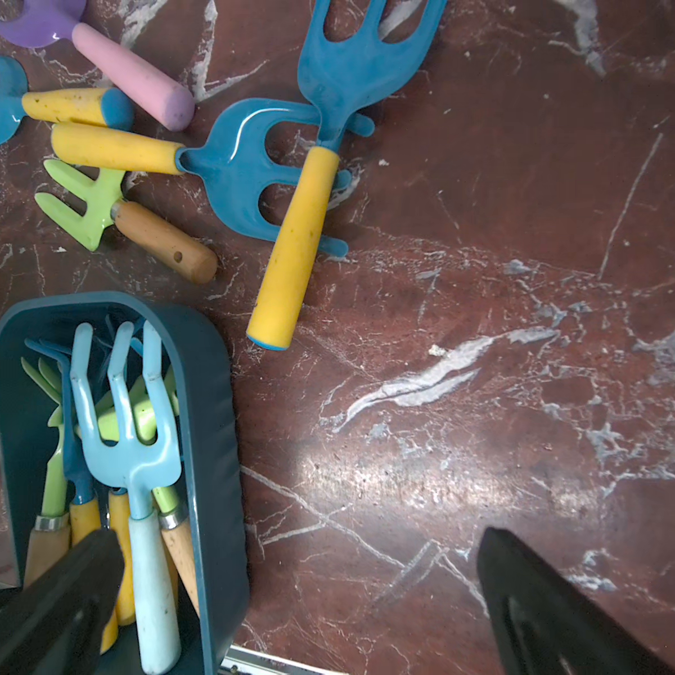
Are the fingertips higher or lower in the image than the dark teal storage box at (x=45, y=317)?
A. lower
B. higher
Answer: A. lower
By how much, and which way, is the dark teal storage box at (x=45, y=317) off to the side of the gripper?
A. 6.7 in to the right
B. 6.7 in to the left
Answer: B. 6.7 in to the left
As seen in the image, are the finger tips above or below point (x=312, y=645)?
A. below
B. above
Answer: B. above
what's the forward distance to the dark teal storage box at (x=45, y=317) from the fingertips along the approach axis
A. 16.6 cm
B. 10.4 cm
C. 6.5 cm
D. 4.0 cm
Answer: A. 16.6 cm
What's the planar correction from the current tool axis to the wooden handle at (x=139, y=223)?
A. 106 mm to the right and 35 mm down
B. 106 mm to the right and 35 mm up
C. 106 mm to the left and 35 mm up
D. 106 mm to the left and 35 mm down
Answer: C. 106 mm to the left and 35 mm up
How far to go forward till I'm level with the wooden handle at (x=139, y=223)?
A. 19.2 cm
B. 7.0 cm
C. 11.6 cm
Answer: A. 19.2 cm
